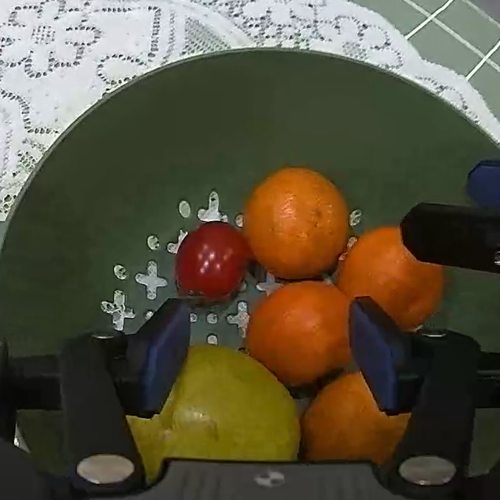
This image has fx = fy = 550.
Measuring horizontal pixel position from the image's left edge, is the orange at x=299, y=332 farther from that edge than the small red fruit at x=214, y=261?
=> Yes
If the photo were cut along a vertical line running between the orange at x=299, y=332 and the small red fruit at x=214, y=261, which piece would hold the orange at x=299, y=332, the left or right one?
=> Right
